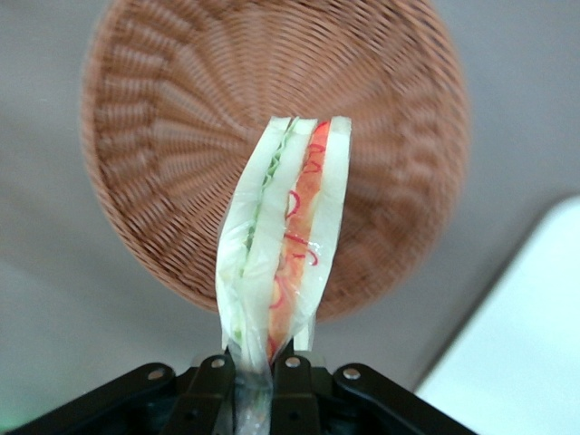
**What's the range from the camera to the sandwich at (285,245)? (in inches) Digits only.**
5.5

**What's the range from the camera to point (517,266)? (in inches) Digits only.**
11.8

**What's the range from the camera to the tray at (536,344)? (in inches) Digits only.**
12.5

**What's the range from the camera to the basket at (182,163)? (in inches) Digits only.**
12.6

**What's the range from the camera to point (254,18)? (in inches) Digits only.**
10.7

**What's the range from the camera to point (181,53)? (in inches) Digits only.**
11.3

